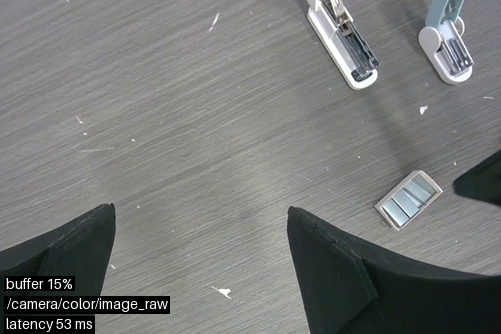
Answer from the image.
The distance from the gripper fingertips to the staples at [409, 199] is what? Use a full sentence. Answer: Measured from the fingertips, the staples at [409, 199] is 257 mm away.
